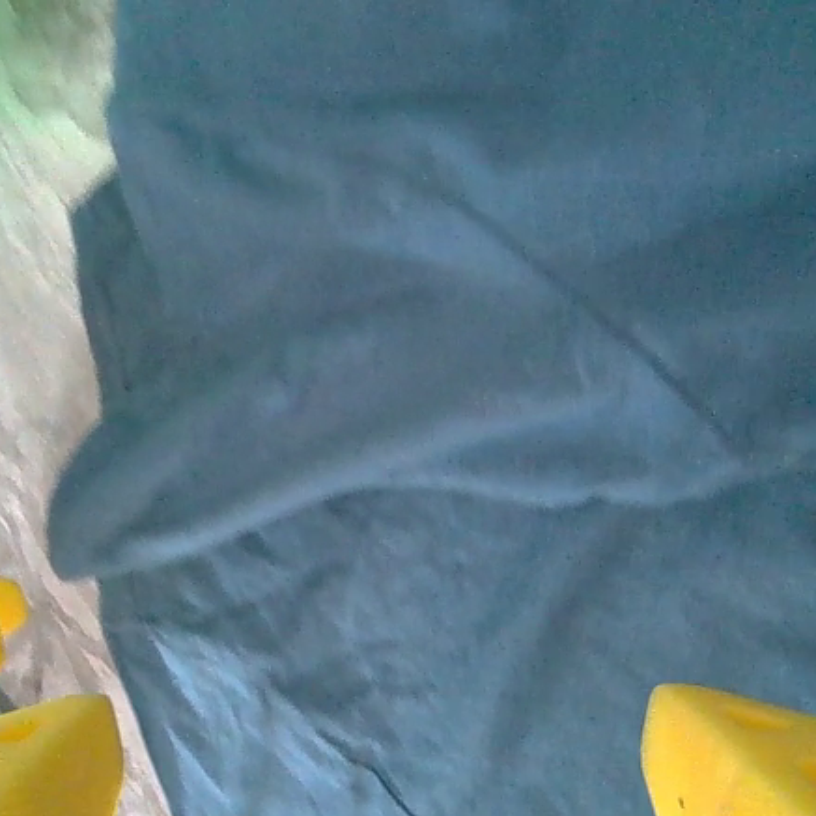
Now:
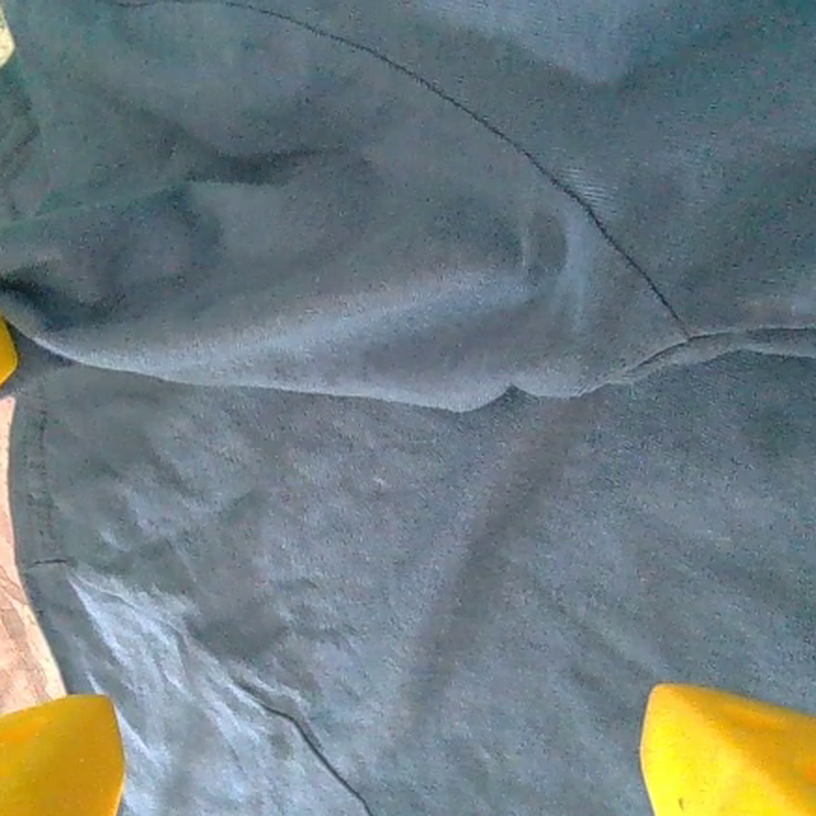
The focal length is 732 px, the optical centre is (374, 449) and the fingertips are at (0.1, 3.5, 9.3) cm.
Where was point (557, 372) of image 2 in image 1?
[634, 488]
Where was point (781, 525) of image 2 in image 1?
out of view
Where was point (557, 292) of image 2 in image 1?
[627, 425]
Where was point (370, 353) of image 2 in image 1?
[452, 461]
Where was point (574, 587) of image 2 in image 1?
[642, 654]
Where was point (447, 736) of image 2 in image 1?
[523, 785]
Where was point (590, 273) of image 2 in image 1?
[658, 413]
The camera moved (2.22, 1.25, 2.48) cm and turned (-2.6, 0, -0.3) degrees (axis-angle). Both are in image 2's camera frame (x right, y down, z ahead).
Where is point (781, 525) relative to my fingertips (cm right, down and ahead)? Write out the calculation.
Same point in image 1: out of view, so can't triangulate
Estimated depth ≈ 12.3 cm
Right of the camera = (x - centre x) * depth / focal length = (781 - 374) * 12.3 / 732 = 6.8 cm
Down from the camera = (y - centre y) * depth / focal length = (525 - 449) * 12.3 / 732 = 1.3 cm
Offset = (right, down, depth) - fingertips = (6.8, 1.3, 12.3) - (0.1, 3.5, 9.3) = (6.7, -2.2, 3.0) cm
If I closed now, would that point be between the fingertips? no
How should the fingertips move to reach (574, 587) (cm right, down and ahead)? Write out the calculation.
Same point in image 1: (642, 654)
Lens distortion: small
Without the rotation = (642, 654) rotated by (2.6, 0, 0.3) degrees = (638, 620)
Parallax in x = 638 - 574 = 64 px
Pixels from centre = 638 - 374 = 264 px
Depth = (focal length * move right - pixels from centre * move ahead) / parallax = (732 * 2.22 - 264 * 2.48) / 64 = (1625.04 - 654.72) / 64 = 970.32 / 64 = 15.2 cm
Right of the camera = (x - centre x) * depth / focal length = (574 - 374) * 15.2 / 732 = 4.2 cm
Down from the camera = (y - centre y) * depth / focal length = (587 - 449) * 15.2 / 732 = 2.9 cm
Offset = (right, down, depth) - fingertips = (4.2, 2.9, 15.2) - (0.1, 3.5, 9.3) = (4.1, -0.6, 5.9) cm
If I closed now, would that point be between the fingertips? no
